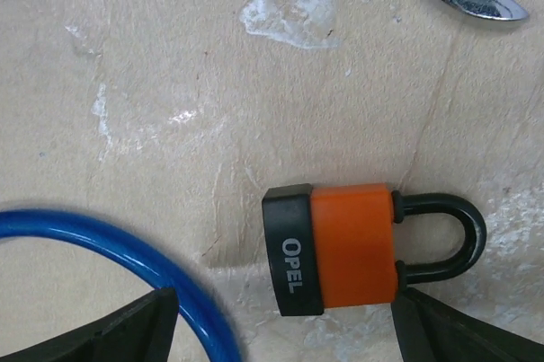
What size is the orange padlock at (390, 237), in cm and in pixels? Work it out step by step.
Real size ≈ 7.4 cm
Edge pixels: (268, 255), (485, 224)
Size in pixels = √((485 - 268)² + (255 - 224)²) = 219 px
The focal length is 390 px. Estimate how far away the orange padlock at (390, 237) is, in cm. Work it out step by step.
Distance = focal length · real size / size in pixels = 390 · 7.4 / 219 = 13.2 cm
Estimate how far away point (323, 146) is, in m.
0.14
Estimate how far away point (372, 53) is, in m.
0.12
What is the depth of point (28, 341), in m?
0.21
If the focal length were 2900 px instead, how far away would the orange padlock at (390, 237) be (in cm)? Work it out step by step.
Distance = focal length · real size / size in pixels = 2900 · 7.4 / 219 = 98.0 cm
